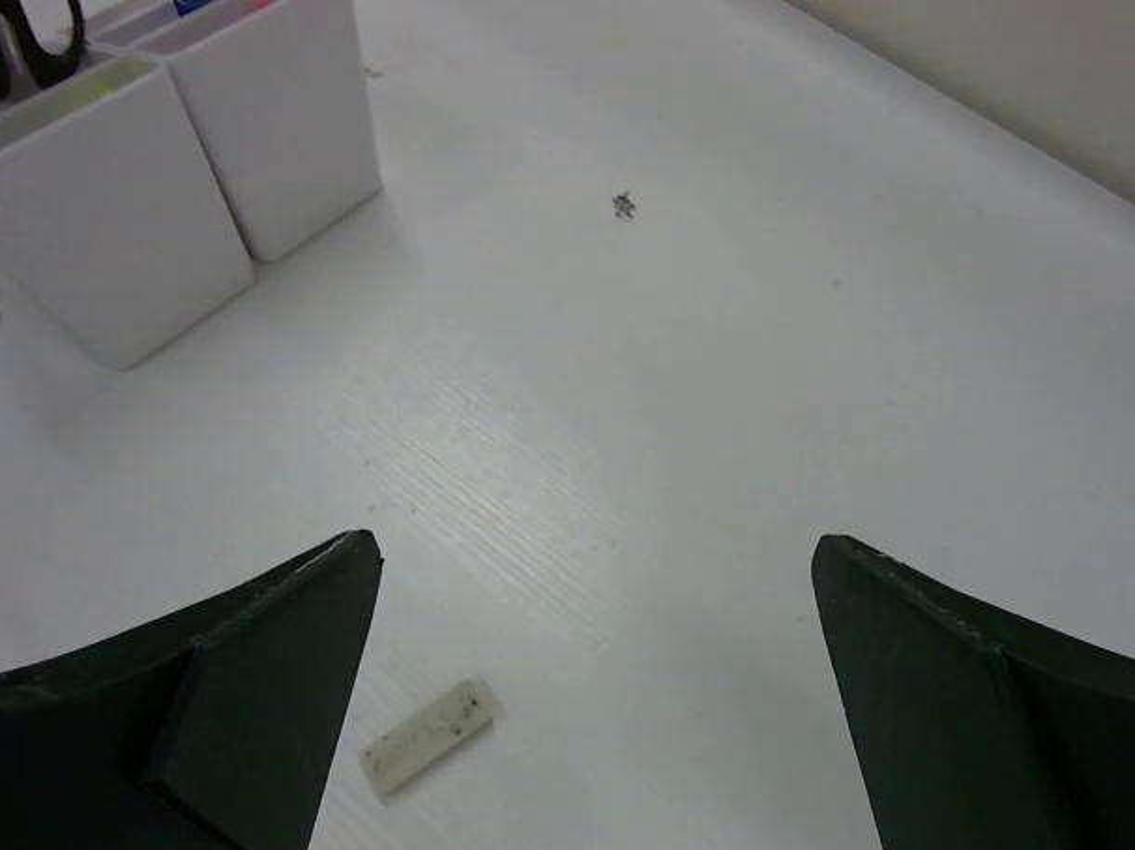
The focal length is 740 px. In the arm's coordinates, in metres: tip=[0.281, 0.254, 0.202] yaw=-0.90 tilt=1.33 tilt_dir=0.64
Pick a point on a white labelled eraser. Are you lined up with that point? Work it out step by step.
White labelled eraser: pixel (461, 712)
Going straight down, the gripper lands at: (549, 698)
Gap right in the picture ≈ -0.038 m
Gap up in the picture ≈ -0.007 m
Picture right, in the arm's axes = (cos(yaw), sin(yaw)) = (cos(-0.90), sin(-0.90)) = (0.622, -0.783)
Picture up, in the arm's axes = (-sin(yaw), cos(yaw)) = (0.783, 0.622)
Move = gap right × picture right + gap up × picture up = -0.038 × (0.622, -0.783) + (-0.007) × (0.783, 0.622) = (-0.029, 0.025) m
New position = tip + move = (0.281, 0.254) + (-0.029, 0.025) = (0.252, 0.279) m
Length of the move = √((-0.029)² + 0.025²) = 0.038 m
Lined up (within 0.02 m)? 0.038 ≥ 0.02, so no
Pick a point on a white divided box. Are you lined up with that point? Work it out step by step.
White divided box: pixel (117, 229)
Going straight down, the gripper lands at: (549, 698)
Gap right in the picture ≈ -0.200 m
Gap up in the picture ≈ 0.181 m
Picture right, in the arm's axes = (cos(yaw), sin(yaw)) = (cos(-0.90), sin(-0.90)) = (0.622, -0.783)
Picture up, in the arm's axes = (-sin(yaw), cos(yaw)) = (0.783, 0.622)
Move = gap right × picture right + gap up × picture up = -0.200 × (0.622, -0.783) + 0.181 × (0.783, 0.622) = (0.017, 0.269) m
New position = tip + move = (0.281, 0.254) + (0.017, 0.269) = (0.298, 0.523) m
Length of the move = √(0.017² + 0.269²) = 0.270 m
Lined up (within 0.02 m)? 0.270 ≥ 0.02, so no
